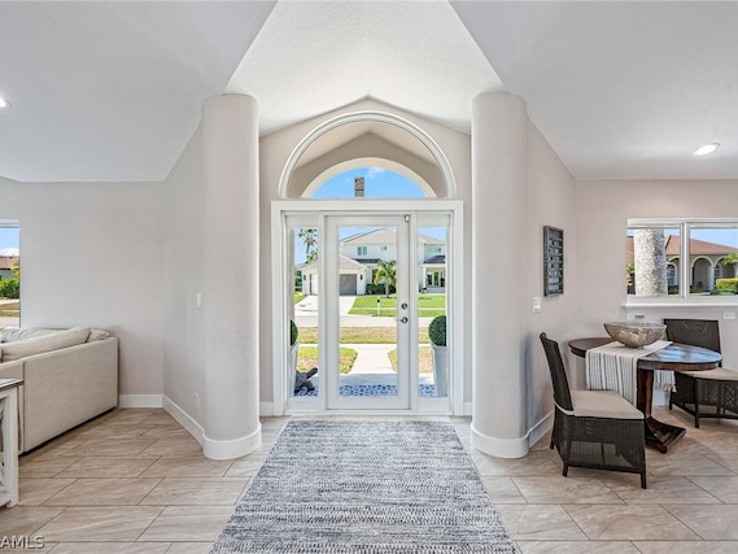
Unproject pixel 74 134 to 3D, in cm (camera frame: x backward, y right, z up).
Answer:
(-339, -242, 117)

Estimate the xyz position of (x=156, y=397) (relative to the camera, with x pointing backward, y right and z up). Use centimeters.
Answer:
(-425, -219, -124)

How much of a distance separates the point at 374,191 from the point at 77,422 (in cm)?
337

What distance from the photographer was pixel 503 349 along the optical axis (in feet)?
10.3

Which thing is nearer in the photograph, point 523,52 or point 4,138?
point 523,52

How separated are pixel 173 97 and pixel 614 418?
383 cm

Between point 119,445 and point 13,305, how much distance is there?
2451 mm

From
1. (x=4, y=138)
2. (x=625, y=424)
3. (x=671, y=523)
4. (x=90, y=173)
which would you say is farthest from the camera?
(x=90, y=173)

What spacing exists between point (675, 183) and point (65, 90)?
5.42 meters

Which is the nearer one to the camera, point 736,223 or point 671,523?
point 671,523

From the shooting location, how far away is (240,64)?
111 inches

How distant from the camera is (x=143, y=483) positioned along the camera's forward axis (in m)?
2.73

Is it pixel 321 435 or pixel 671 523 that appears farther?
pixel 321 435

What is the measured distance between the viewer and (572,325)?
410cm

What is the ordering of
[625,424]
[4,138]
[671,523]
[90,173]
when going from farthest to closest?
[90,173]
[4,138]
[625,424]
[671,523]

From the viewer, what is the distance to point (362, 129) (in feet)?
13.6

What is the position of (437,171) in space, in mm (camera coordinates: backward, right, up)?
(-4109, 680, 1041)

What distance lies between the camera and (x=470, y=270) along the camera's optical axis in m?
3.92

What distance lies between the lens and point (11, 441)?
2418mm

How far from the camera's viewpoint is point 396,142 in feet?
13.7

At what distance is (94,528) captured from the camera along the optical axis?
2255mm

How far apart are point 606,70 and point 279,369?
358 centimetres

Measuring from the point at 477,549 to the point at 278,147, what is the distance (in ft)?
11.7
